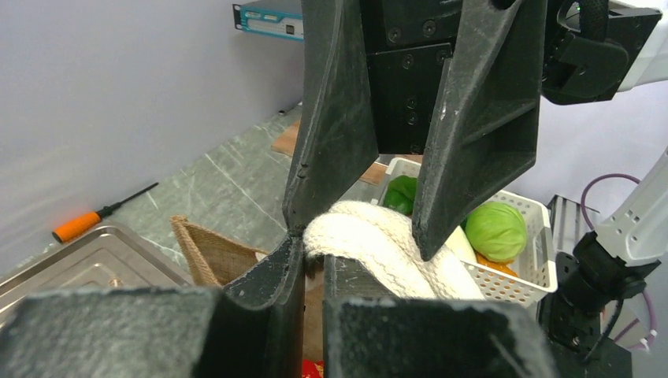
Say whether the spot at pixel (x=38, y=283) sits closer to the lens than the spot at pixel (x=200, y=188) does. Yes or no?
Yes.
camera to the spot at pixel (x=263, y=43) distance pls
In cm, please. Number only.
76.5
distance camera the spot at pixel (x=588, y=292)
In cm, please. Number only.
51.3
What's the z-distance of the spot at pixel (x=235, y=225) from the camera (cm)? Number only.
61.0
